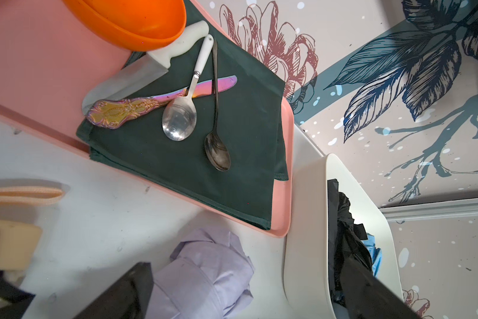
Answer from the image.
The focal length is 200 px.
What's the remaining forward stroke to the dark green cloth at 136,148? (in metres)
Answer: Approx. 0.112m
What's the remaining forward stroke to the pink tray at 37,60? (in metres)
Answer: Approx. 0.112m
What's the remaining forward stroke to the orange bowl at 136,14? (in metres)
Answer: Approx. 0.185m
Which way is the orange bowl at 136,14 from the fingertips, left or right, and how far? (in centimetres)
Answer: Left 11.6cm
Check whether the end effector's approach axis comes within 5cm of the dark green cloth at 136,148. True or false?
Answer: False
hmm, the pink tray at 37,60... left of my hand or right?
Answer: Left
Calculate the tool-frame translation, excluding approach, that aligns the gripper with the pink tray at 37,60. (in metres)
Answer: Left 0.168m and up 0.081m
